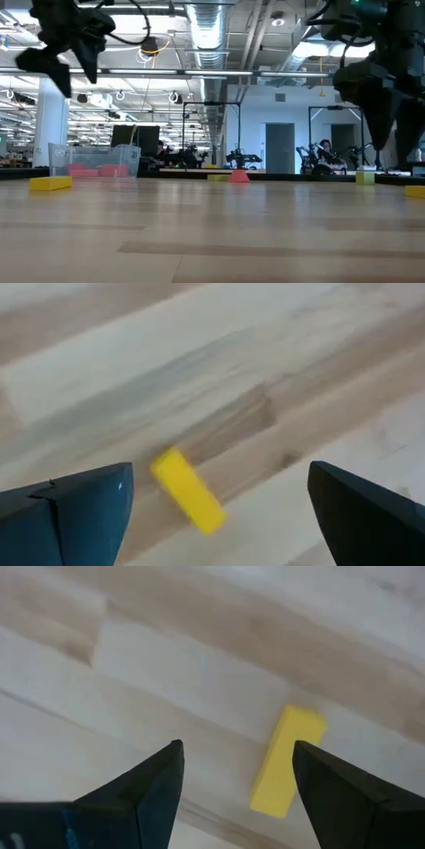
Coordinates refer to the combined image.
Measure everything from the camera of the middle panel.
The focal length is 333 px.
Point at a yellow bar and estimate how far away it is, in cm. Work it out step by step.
Pixel: (188, 492)
Opposite edges: (159, 455), (219, 527)
Span in the image = sqrt((219 - 159)^2 + (527 - 455)^2) = 94 px
True span: about 7.9 cm
Distance from the camera = focal length * true span / span in the image = 333 * 7.9 / 94 = 28.0 cm
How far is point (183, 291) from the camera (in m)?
0.258
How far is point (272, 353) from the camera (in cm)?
28.8
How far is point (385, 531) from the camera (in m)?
0.070
